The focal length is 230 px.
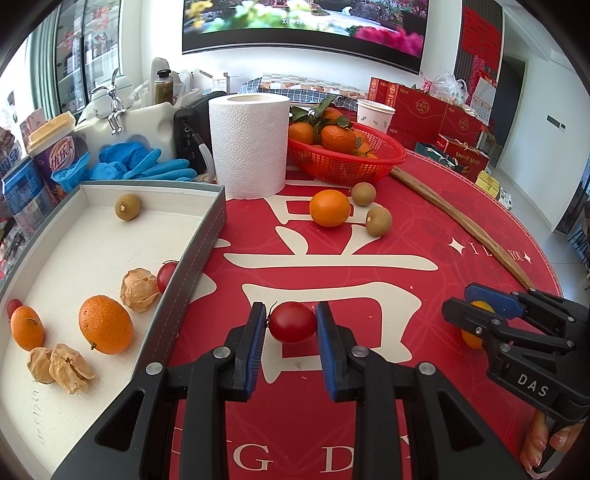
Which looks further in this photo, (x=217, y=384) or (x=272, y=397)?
(x=272, y=397)

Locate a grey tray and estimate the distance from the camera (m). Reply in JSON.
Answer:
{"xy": [192, 255], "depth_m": 0.133}

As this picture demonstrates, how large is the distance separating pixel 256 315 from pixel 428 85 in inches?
81.17

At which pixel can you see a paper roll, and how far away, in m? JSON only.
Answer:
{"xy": [249, 144], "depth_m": 0.182}

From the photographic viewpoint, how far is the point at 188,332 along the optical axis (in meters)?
0.13

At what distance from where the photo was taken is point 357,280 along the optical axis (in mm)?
165

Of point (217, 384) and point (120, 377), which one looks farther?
point (120, 377)

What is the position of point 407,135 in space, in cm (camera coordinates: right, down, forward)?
(74.5, -73.9, 115.4)

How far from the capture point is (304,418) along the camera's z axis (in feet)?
0.32

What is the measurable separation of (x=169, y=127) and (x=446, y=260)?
332 millimetres

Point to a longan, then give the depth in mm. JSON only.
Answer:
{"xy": [127, 207], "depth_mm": 172}

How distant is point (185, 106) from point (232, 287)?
0.749 feet

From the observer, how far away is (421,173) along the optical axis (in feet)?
1.06

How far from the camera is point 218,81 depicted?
1228 mm

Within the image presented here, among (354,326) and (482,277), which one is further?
(482,277)

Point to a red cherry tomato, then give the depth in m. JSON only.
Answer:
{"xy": [292, 321], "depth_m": 0.106}

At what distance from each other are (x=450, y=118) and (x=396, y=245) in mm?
1560

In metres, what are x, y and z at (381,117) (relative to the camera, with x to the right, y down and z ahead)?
(0.157, -0.230, 0.316)

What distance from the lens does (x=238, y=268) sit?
16.4cm

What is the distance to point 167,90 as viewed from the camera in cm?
18.0

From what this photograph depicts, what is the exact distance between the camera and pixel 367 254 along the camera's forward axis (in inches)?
7.21
